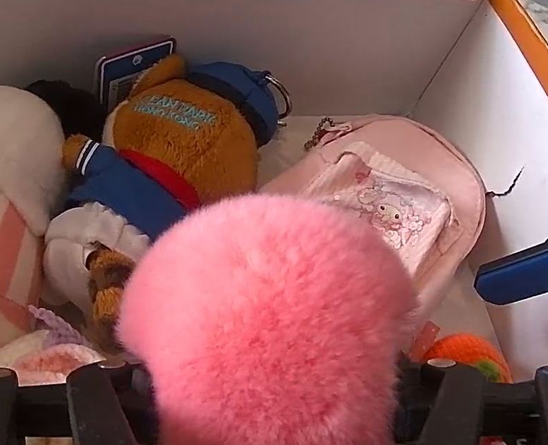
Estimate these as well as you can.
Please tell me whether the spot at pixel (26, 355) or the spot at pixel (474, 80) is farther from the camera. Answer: The spot at pixel (474, 80)
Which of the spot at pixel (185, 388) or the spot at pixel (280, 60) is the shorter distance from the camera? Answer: The spot at pixel (185, 388)
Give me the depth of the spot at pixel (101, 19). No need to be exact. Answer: 0.20 metres
